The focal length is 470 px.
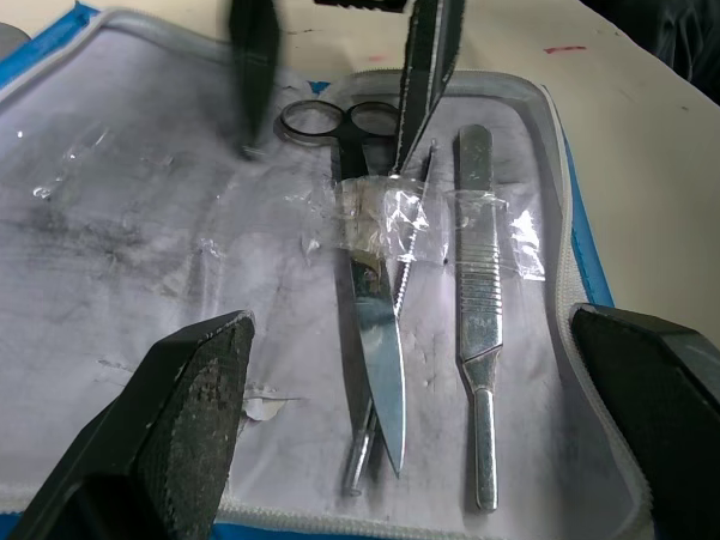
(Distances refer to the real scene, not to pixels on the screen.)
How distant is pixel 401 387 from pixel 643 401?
4.2cm

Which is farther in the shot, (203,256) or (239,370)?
(203,256)

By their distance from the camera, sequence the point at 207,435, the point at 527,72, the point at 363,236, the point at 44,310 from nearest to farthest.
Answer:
the point at 207,435, the point at 44,310, the point at 363,236, the point at 527,72

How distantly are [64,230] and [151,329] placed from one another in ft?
0.122

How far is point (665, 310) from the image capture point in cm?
11.2

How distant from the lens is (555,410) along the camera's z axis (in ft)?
0.293

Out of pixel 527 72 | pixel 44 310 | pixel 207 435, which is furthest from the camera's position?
pixel 527 72

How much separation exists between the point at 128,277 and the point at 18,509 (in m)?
0.050

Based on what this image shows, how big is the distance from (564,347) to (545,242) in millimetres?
32

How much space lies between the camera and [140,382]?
0.217 feet

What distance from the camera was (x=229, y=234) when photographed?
12.0 centimetres

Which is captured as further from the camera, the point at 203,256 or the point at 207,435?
the point at 203,256

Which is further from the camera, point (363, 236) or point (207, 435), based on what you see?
point (363, 236)

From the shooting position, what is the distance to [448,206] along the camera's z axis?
13.0 cm

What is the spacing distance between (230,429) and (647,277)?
0.107 m

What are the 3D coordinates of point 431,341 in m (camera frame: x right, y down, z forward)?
(0.016, 0.015, 0.101)

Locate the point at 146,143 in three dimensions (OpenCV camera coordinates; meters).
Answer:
(-0.064, -0.038, 0.141)

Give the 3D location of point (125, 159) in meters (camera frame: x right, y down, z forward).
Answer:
(-0.067, -0.031, 0.134)

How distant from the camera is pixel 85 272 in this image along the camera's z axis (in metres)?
0.107

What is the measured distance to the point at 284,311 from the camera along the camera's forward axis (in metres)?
0.106

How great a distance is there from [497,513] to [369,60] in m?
0.185

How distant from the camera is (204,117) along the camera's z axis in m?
0.154

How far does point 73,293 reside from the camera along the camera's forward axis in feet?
0.339
